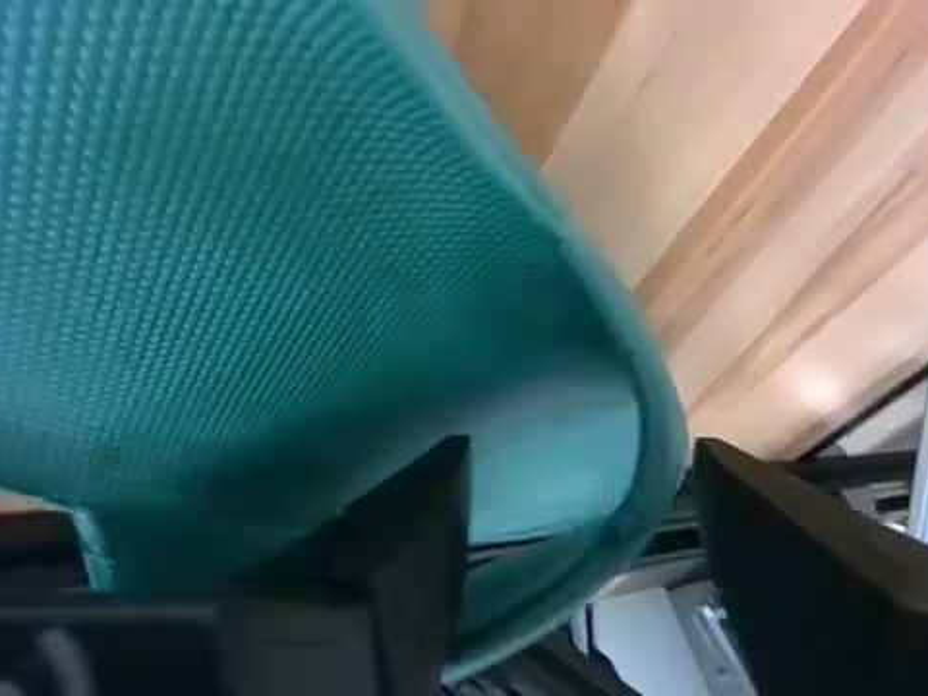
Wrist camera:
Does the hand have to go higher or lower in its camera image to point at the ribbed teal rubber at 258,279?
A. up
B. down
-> A.
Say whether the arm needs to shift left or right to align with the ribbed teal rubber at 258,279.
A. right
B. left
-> B.
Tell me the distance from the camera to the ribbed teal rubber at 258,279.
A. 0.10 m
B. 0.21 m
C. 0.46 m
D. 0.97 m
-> A.
